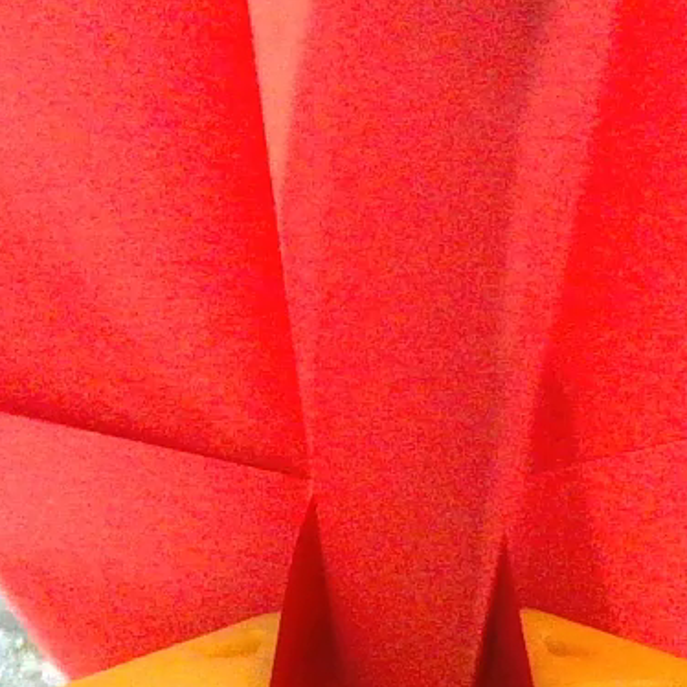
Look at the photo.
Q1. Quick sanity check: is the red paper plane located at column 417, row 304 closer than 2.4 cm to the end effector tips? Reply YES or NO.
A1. NO.

